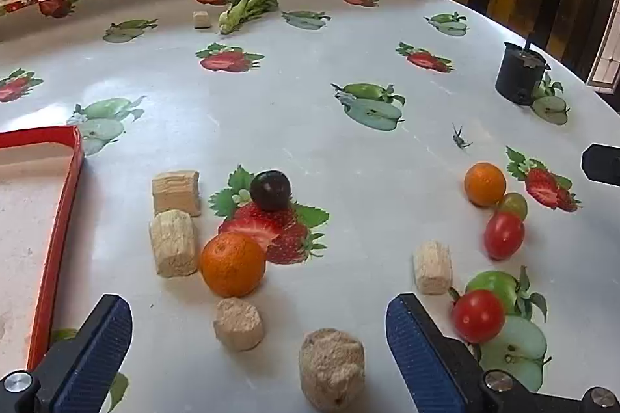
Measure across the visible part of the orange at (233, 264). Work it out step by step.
Real size ≈ 2.9 cm
Opposite edges: (200, 264), (265, 264)
Size in pixels = 265 - 200 = 65 px
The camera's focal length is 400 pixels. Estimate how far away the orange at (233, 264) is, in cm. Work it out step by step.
Distance from the camera = focal length · real size / size in pixels = 400 · 2.9 / 65 = 17.8 cm
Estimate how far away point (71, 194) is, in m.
0.21
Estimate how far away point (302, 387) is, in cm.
14.4
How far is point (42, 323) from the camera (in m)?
0.14
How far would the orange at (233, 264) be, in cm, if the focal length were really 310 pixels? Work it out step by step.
Distance from the camera = focal length · real size / size in pixels = 310 · 2.9 / 65 = 13.8 cm
